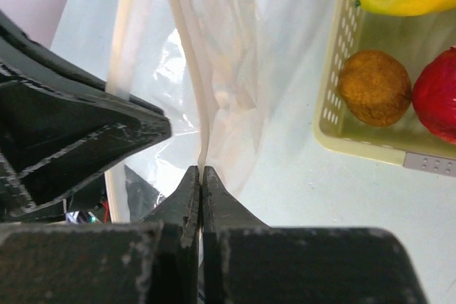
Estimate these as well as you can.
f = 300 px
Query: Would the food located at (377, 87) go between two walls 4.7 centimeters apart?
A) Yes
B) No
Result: B
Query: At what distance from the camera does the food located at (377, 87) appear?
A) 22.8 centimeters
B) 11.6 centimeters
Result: A
